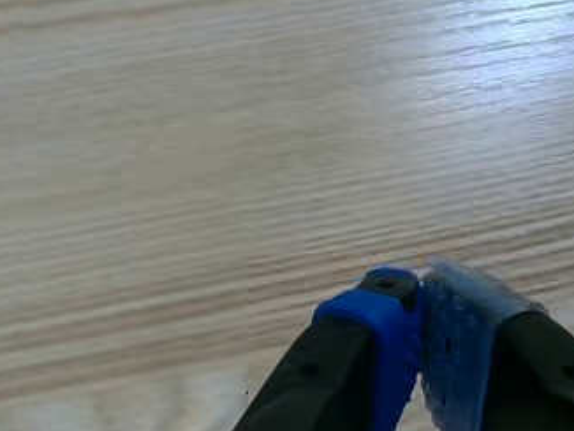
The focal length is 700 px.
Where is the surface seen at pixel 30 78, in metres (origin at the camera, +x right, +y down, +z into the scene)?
(-0.061, -0.032, 0.175)

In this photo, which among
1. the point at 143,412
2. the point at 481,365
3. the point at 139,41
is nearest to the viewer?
the point at 481,365

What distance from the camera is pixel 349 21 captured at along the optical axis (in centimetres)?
17.5

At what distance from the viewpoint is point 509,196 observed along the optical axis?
0.533ft

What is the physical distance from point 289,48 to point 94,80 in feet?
0.156

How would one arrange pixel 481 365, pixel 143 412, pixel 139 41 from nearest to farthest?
1. pixel 481 365
2. pixel 143 412
3. pixel 139 41

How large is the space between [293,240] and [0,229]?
0.067 metres

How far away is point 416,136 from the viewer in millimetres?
167

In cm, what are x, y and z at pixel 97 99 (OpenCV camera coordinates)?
(-4.5, -2.7, 17.3)

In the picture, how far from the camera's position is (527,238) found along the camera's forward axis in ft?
0.525

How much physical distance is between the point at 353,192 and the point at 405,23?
0.150ft

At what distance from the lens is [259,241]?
163 mm

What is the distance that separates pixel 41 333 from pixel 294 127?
2.95 inches

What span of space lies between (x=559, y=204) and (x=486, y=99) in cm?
3.1

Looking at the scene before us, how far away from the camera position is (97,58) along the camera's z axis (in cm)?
17.6

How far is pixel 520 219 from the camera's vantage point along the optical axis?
0.161 meters

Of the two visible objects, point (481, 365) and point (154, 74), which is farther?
point (154, 74)

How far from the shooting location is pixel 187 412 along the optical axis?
0.155 meters

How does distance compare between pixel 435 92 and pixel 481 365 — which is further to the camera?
pixel 435 92

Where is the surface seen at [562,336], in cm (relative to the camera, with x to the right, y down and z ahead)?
(3.9, 1.7, 9.4)

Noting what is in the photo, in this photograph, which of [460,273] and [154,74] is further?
[154,74]

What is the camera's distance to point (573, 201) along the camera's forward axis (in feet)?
0.529

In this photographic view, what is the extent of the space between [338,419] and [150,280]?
0.084m
